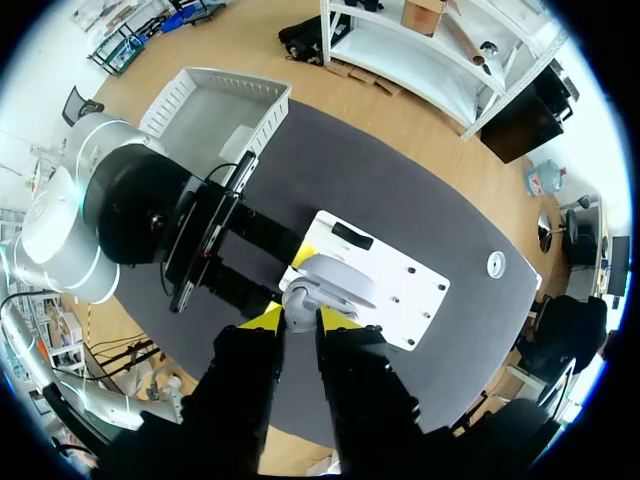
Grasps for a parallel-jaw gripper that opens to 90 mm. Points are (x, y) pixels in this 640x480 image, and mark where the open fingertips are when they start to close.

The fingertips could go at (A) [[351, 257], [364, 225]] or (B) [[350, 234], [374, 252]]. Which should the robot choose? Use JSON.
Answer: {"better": "A", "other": "finger_hits_object"}

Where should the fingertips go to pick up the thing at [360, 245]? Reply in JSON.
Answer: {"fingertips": [[344, 248], [355, 226]]}

